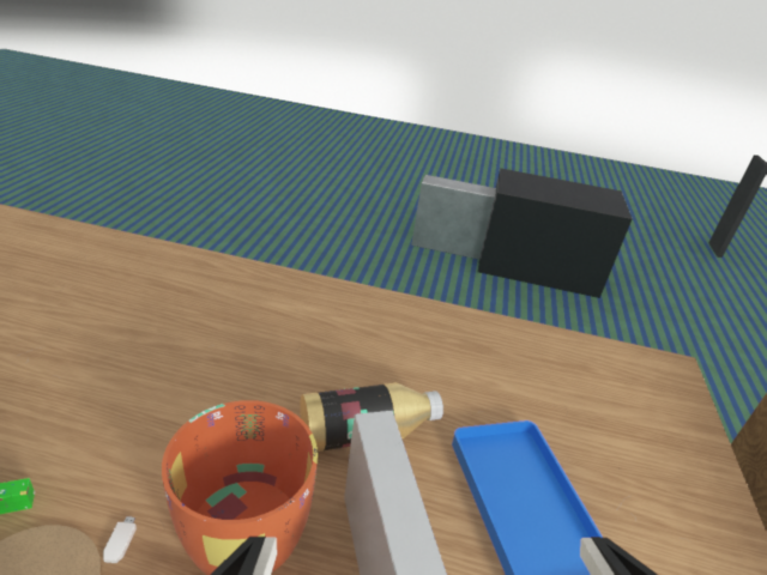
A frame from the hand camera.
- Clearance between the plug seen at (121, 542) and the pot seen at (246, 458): 4 cm
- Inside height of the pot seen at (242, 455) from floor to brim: 10 cm
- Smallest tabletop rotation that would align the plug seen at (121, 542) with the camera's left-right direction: 87 deg
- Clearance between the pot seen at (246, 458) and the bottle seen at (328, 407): 3 cm
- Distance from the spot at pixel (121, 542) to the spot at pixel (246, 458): 12 cm
